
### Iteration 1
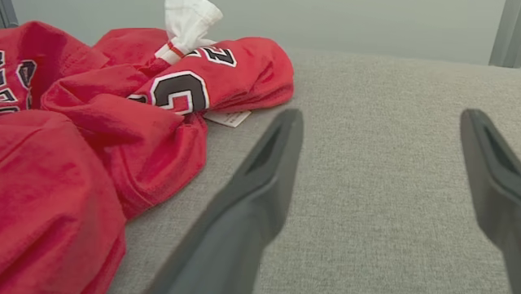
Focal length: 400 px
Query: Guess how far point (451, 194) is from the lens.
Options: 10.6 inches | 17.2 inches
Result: 10.6 inches
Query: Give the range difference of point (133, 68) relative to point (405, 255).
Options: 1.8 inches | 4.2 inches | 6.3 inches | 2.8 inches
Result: 2.8 inches
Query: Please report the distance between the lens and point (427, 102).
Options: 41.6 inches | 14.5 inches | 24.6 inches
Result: 14.5 inches

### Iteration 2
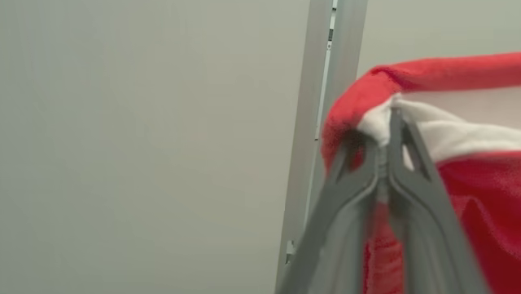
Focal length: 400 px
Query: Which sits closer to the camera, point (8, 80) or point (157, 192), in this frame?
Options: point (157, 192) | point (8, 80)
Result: point (8, 80)
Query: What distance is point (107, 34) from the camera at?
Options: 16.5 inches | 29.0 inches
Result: 16.5 inches
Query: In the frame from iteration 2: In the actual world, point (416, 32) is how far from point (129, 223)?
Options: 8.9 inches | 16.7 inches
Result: 16.7 inches
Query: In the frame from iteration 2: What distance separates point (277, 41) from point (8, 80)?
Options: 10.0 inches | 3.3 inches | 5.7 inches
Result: 10.0 inches

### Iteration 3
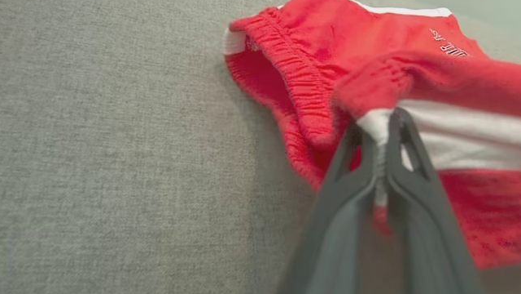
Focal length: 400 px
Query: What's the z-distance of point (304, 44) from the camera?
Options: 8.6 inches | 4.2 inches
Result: 8.6 inches
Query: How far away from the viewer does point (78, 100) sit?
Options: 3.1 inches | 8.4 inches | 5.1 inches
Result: 8.4 inches
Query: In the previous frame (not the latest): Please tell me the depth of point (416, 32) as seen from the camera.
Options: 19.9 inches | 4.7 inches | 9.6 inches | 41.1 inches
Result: 19.9 inches
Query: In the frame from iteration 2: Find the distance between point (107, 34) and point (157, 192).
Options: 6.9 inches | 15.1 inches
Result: 6.9 inches
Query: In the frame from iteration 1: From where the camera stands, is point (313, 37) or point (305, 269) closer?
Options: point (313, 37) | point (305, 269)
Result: point (305, 269)
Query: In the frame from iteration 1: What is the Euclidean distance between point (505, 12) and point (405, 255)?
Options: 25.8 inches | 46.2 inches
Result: 25.8 inches
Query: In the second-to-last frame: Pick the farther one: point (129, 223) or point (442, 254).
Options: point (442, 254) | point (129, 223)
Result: point (129, 223)
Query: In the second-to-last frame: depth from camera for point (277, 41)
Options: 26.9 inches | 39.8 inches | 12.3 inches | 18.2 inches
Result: 18.2 inches
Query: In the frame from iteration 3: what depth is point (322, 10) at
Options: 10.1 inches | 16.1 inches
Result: 10.1 inches
